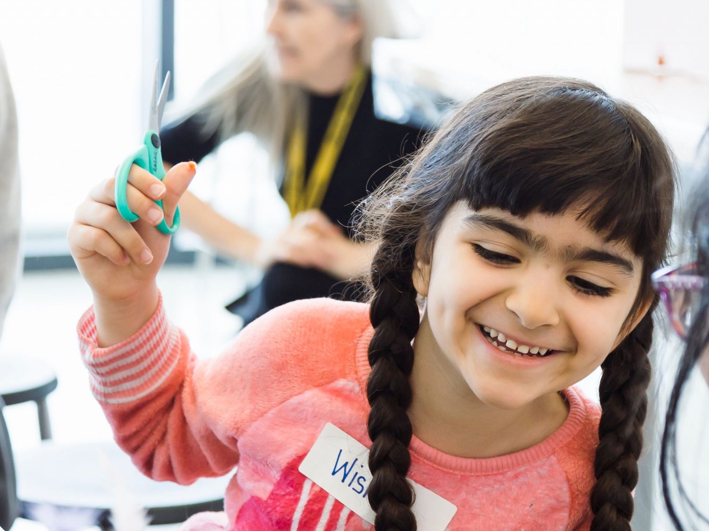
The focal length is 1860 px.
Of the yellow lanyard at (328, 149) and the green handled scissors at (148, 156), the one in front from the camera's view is the green handled scissors.
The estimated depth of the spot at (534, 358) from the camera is 1.25 m.
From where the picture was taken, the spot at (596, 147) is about 1.22 m away.
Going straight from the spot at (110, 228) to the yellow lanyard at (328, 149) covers 0.92 m.
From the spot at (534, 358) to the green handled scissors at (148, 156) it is 0.29 m.
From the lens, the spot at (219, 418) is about 1.33 m away.
